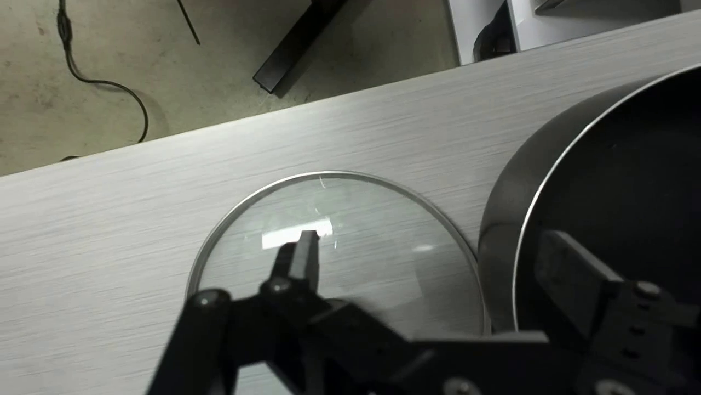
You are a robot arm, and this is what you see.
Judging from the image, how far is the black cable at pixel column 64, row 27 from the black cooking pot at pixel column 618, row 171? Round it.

147 cm

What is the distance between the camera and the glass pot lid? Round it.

33 cm

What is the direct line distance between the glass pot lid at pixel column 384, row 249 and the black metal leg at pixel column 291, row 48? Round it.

93 cm

